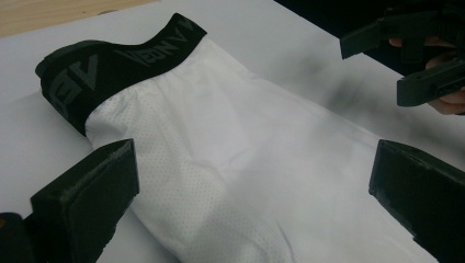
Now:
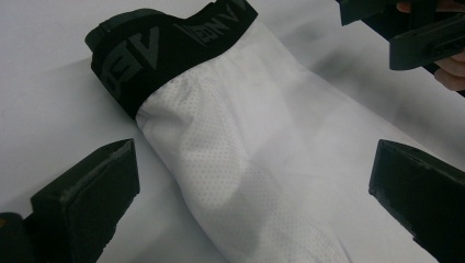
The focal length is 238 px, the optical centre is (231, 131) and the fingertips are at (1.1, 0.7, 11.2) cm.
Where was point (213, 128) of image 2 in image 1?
[149, 135]
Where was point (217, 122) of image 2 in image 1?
[155, 130]
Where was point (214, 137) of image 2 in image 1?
[151, 143]
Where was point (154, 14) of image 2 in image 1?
[94, 44]
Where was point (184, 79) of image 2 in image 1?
[122, 96]
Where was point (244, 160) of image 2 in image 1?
[185, 162]
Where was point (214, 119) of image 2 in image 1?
[151, 128]
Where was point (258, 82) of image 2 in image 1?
[206, 93]
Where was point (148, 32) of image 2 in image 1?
[87, 59]
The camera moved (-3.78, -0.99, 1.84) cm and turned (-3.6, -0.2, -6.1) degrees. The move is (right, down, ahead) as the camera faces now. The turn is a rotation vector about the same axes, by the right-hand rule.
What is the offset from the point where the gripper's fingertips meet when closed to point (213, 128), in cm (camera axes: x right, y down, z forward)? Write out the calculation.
In image 1: (149, 135)
Lens distortion: small
With the camera's turn undone = (149, 135) rotated by (3.6, 0.2, 6.1) degrees = (151, 111)
Disparity in x = 151 - 213 = -62 px
Pixels from centre = 151 - 231 = -80 px
Depth = (focal length · move right - pixels from centre · move ahead) / disparity = (238 · (-3.78) - (-80) · 1.84) / (-62) = (-899.64 - (-147.2)) / (-62) = -752.44 / (-62) = 12.1 cm
Right of the camera = (x - centre x) · depth / focal length = (213 - 231) · 12.1 / 238 = -0.9 cm
Down from the camera = (y - centre y) · depth / focal length = (128 - 131) · 12.1 / 238 = -0.2 cm
Offset = (right, down, depth) - fingertips = (-0.9, -0.2, 12.1) - (1.1, 0.7, 11.2) = (-2.0, -0.9, 0.9) cm
If I closed now, would that point be between the fingertips? maybe
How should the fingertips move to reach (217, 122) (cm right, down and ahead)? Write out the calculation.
In image 1: (155, 130)
Lens distortion: small
With the camera's turn undone = (155, 130) rotated by (3.6, 0.2, 6.1) degrees = (157, 107)
Disparity in x = 157 - 217 = -60 px
Pixels from centre = 157 - 231 = -74 px
Depth = (focal length · move right - pixels from centre · move ahead) / disparity = (238 · (-3.78) - (-74) · 1.84) / (-60) = (-899.64 - (-136.16)) / (-60) = -763.48 / (-60) = 12.7 cm
Right of the camera = (x - centre x) · depth / focal length = (217 - 231) · 12.7 / 238 = -0.7 cm
Down from the camera = (y - centre y) · depth / focal length = (122 - 131) · 12.7 / 238 = -0.5 cm
Offset = (right, down, depth) - fingertips = (-0.7, -0.5, 12.7) - (1.1, 0.7, 11.2) = (-1.8, -1.2, 1.5) cm
If I closed now, would that point be between the fingertips? no
